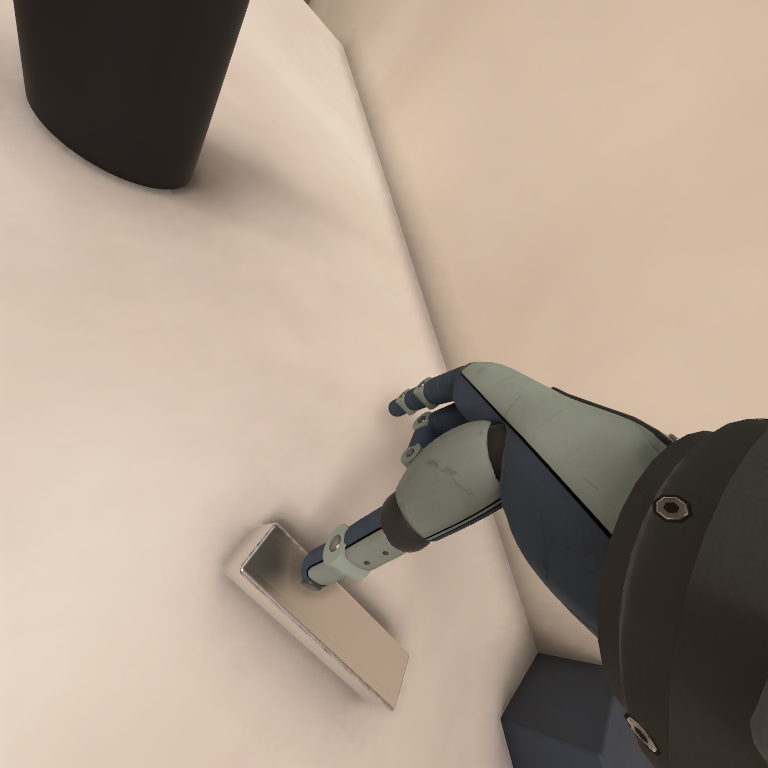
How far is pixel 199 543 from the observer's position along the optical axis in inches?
4.75

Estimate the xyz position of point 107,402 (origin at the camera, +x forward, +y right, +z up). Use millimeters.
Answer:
(118, -116, -8)

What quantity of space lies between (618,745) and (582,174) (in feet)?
1.39

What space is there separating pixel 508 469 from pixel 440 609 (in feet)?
0.61

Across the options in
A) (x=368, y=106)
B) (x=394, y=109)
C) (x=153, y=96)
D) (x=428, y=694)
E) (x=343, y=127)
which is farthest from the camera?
(x=368, y=106)

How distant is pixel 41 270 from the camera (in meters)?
0.12

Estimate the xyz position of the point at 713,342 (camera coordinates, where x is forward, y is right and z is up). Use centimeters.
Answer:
(19.4, 22.6, 2.9)

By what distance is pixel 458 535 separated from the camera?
0.24m

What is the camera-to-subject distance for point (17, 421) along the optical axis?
100 mm

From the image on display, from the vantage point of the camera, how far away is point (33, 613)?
0.286 ft

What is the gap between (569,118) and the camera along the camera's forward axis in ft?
0.90

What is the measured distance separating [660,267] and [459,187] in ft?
0.80

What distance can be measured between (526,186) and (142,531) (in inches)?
16.00

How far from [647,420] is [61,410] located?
0.34 metres

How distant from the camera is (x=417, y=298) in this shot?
36.6cm

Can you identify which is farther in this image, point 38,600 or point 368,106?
point 368,106

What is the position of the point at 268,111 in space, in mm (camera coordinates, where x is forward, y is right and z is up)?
(298, -122, 288)

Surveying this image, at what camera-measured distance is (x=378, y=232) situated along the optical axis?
36.5cm

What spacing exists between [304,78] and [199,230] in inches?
15.63

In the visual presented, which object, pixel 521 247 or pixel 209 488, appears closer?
pixel 209 488

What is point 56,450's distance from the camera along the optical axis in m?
0.10

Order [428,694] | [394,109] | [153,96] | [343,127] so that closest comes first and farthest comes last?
[153,96] < [428,694] < [343,127] < [394,109]

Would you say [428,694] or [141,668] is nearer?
[141,668]
